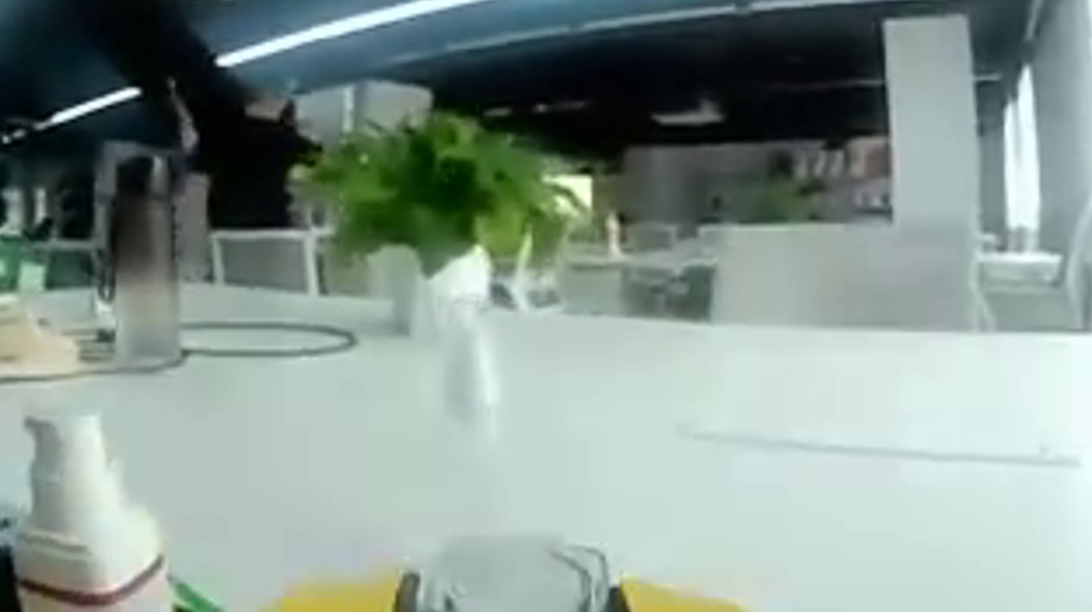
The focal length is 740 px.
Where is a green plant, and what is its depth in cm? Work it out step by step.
Pixel: (442, 187)
Opposite edges: (330, 205), (549, 177)
Span in the image = sqrt((549 - 330)^2 + (205 - 177)^2) = 221 px
Actual span: about 29.1 cm
Depth = focal length * actual span / span in the image = 740 * 29.1 / 221 = 97.4 cm
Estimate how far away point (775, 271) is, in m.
1.216
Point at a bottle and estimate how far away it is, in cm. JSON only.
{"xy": [92, 554], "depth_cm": 11.4}
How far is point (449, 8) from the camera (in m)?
4.641
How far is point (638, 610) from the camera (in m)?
0.092
